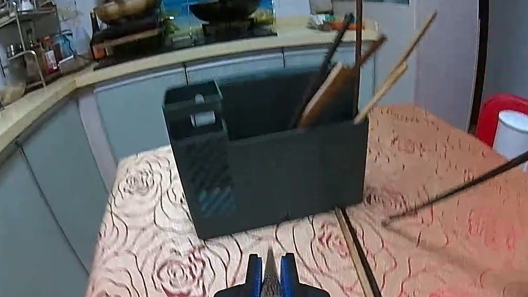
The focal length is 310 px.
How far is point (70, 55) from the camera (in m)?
1.216
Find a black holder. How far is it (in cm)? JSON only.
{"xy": [248, 173], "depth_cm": 31.8}
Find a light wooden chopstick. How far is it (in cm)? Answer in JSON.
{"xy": [395, 76], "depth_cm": 28.3}
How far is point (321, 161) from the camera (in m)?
0.333
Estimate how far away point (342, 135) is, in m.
0.321
